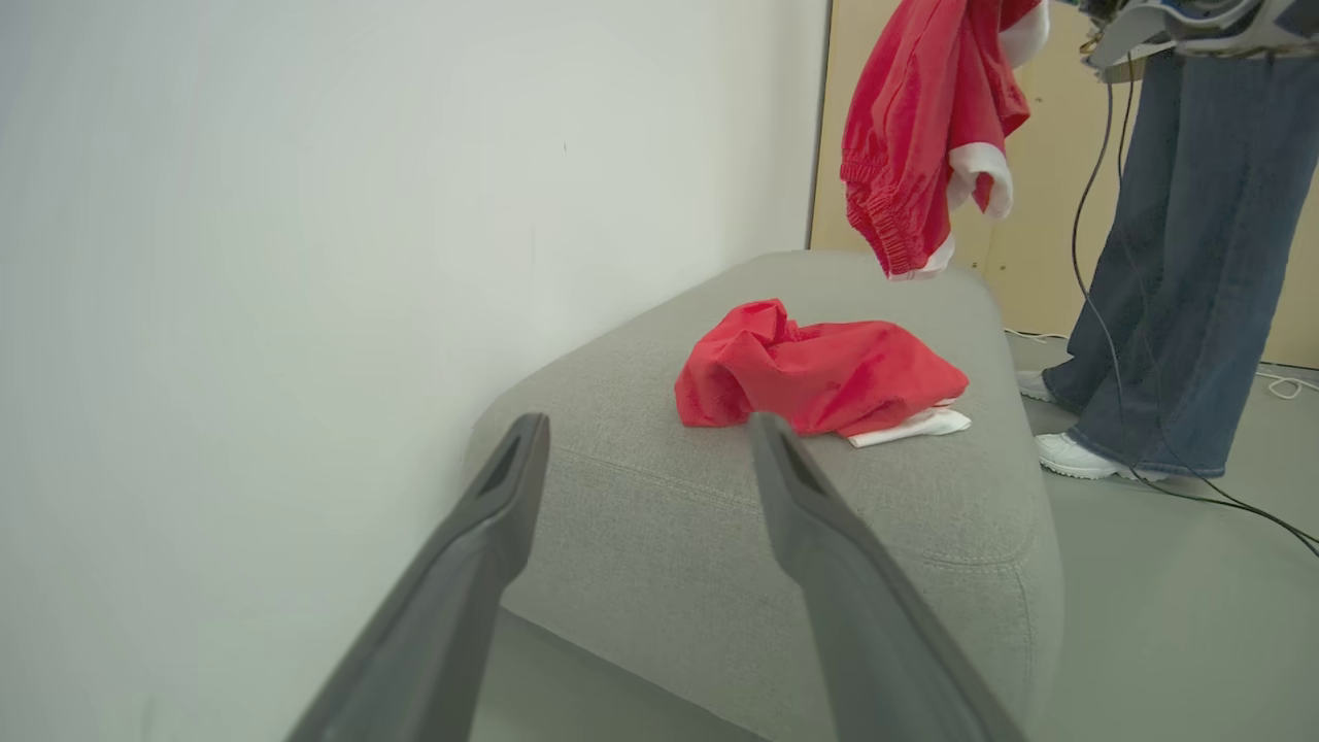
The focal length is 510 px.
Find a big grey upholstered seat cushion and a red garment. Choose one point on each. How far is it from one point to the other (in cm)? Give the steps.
Big grey upholstered seat cushion: pixel (652, 580), depth: about 39.7 cm
Red garment: pixel (845, 377), depth: about 37.5 cm
Gap across the image: about 21.5 cm
Depth gap = 39.7 - 37.5 = 2.2 cm
Straight-line distance = sqrt(gap across the image^2 + depth gap^2) = sqrt(21.5^2 + 2.2^2) = 21.6 cm
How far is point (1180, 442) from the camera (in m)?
0.788
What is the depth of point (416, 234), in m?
0.470
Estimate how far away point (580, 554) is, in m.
0.432
